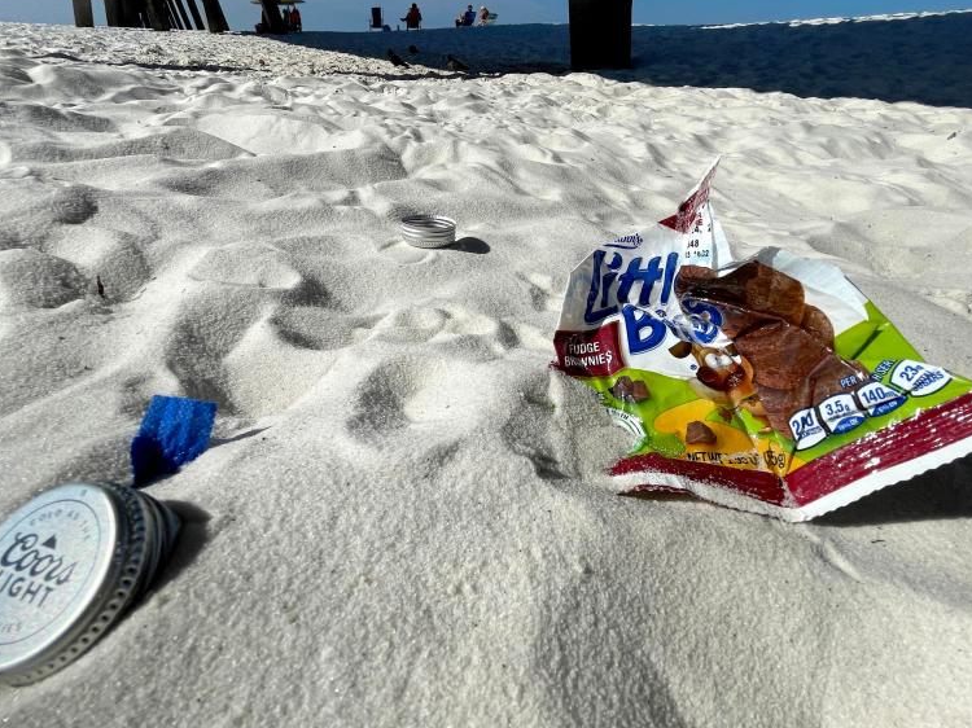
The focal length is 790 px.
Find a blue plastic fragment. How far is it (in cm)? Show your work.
Location: (170, 437)
Opposite edges: (134, 485), (205, 400)
Apparent size = sqrt((205 - 134)^2 + (485 - 400)^2) = 111 px
True size: about 2.5 cm
Distance = focal length * true size / apparent size = 790 * 2.5 / 111 = 17.8 cm
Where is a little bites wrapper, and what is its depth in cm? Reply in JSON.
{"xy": [756, 372], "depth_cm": 19.3}
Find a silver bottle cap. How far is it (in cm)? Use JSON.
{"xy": [56, 579], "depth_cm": 13.6}
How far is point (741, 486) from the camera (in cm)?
17.5
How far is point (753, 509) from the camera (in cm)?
17.3
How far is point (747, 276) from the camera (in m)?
0.21
